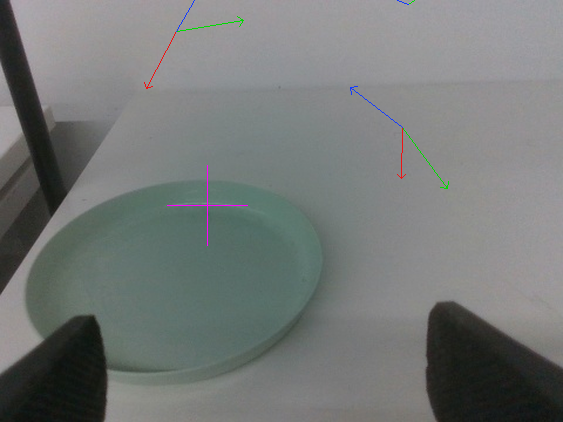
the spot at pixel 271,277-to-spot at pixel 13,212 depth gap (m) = 0.164
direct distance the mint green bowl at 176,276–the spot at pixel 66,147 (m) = 0.389
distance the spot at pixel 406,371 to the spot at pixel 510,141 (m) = 0.306
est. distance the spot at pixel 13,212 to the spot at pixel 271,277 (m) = 0.308
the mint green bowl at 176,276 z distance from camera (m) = 0.351
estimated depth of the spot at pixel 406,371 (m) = 0.283
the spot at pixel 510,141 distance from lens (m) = 0.506
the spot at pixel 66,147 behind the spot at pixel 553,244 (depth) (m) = 0.288
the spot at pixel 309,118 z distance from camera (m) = 0.567
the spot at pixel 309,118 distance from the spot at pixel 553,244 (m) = 0.277
